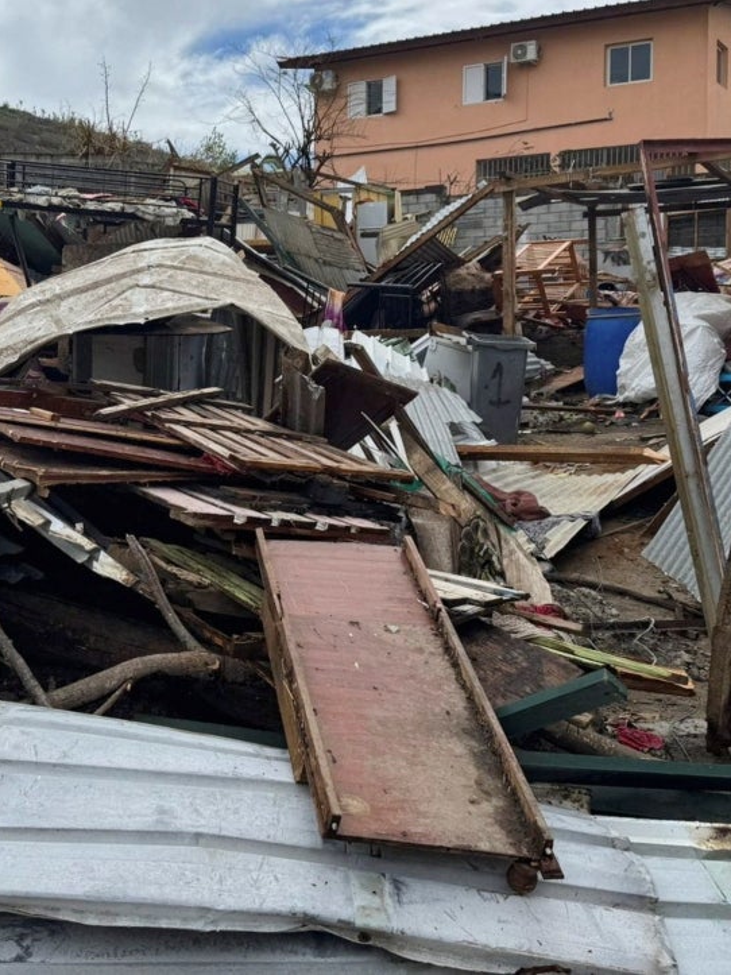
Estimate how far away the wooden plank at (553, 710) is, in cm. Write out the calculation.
Opposite edges: (502, 727), (621, 682)
Actual size ≈ 38.1 cm
Size in the image = sqrt((621 - 502)^2 + (727 - 682)^2) = 127 px
Focal length ≈ 1060 px
Depth = focal length * actual size / size in the image = 1060 * 38.1 / 127 = 318.0 cm
